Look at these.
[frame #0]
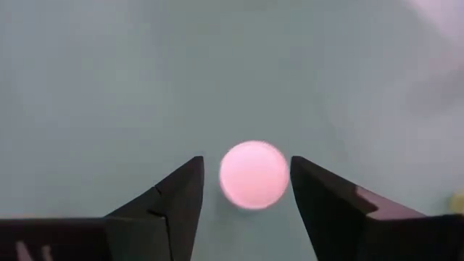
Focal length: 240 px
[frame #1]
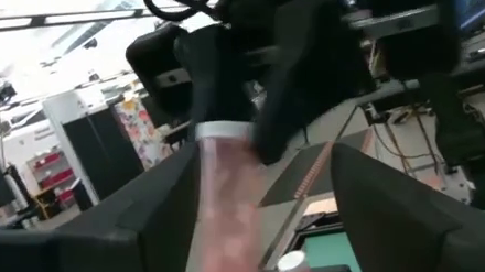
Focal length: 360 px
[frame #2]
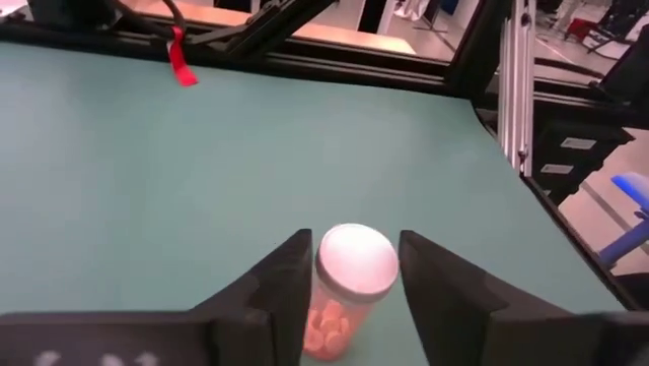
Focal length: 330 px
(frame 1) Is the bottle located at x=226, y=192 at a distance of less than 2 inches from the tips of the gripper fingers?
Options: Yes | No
Yes
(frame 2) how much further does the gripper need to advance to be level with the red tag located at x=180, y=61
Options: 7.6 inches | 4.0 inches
7.6 inches
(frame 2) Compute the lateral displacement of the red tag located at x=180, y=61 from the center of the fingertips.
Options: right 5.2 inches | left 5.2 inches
left 5.2 inches
